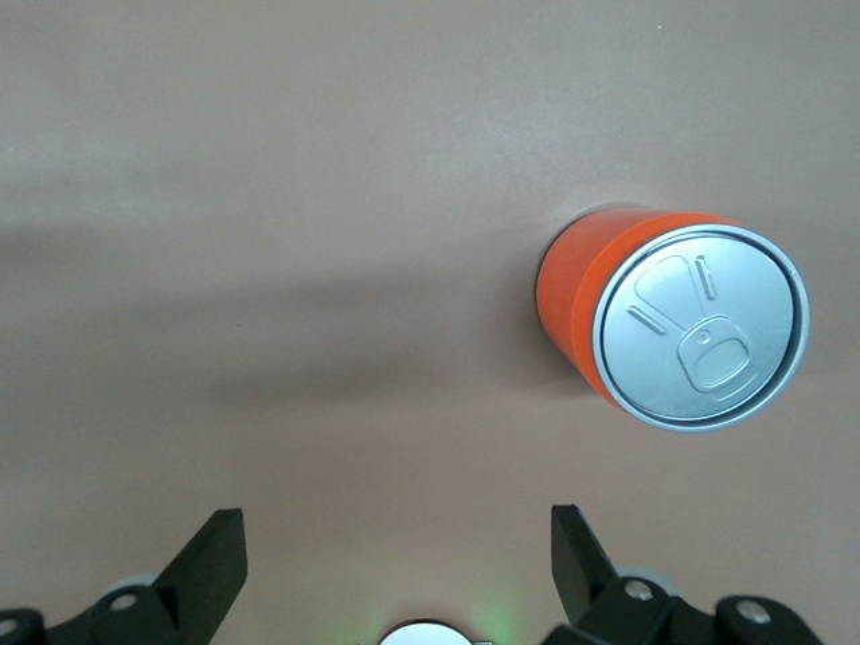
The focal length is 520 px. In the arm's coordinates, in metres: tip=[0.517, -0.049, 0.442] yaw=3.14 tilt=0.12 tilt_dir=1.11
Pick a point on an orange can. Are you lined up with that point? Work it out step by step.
Orange can: pixel (676, 309)
Where the gripper would land: (439, 291)
Error right in the image ~ 0.187 m
Error up in the image ~ 0.015 m, ignoring height (the point only appears below the landing spot because of the viewpoint)
Image right, in the arm's axes = (cos(yaw), sin(yaw)) = (cos(3.14), sin(3.14)) = (-1.000, 0.002)
Image up, in the arm's axes = (-sin(yaw), cos(yaw)) = (-0.002, -1.000)
Move = error right * image right + error up * image up = 0.187 * (-1.000, 0.002) + 0.015 * (-0.002, -1.000) = (-0.187, -0.015) m
Target = tip + move = (0.517, -0.049) + (-0.187, -0.015) = (0.330, -0.064) m
Distance to move = sqrt((-0.187)**2 + (-0.015)**2) = 0.188 m
Lined up (within 0.02 m)? 0.188 >= 0.02, so no
